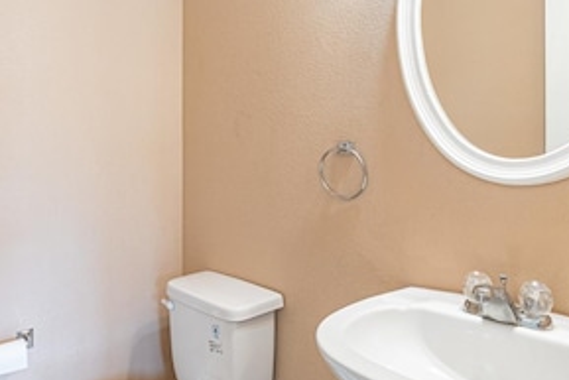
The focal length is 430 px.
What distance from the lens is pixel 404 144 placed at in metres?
1.13

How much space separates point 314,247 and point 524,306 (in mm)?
584

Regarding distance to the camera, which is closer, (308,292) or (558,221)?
(558,221)

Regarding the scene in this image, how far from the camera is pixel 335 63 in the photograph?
1.24 meters

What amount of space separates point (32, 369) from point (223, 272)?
72 centimetres

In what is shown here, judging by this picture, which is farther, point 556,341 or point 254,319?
point 254,319

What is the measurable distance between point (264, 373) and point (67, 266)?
30.8 inches

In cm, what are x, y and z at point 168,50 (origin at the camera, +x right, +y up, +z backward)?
(-50, 59, -173)

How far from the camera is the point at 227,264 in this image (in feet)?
5.39

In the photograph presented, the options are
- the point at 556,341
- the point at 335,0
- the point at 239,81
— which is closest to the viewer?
the point at 556,341

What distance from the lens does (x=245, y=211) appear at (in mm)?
1556

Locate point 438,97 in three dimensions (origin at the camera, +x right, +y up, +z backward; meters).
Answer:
(0.36, 0.23, -1.06)

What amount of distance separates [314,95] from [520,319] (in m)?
0.77

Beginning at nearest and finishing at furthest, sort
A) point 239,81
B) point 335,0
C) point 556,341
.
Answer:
point 556,341
point 335,0
point 239,81

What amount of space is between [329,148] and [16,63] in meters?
1.08

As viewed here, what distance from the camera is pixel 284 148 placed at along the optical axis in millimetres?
1402

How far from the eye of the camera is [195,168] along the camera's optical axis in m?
1.76

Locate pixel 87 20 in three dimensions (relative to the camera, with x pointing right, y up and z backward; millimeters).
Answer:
(-739, 632, -1492)

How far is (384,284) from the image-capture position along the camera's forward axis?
120 cm

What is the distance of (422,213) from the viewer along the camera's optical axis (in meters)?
1.11

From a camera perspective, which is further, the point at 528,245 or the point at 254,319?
the point at 254,319

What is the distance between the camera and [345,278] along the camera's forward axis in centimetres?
128

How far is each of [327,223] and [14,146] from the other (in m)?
1.06
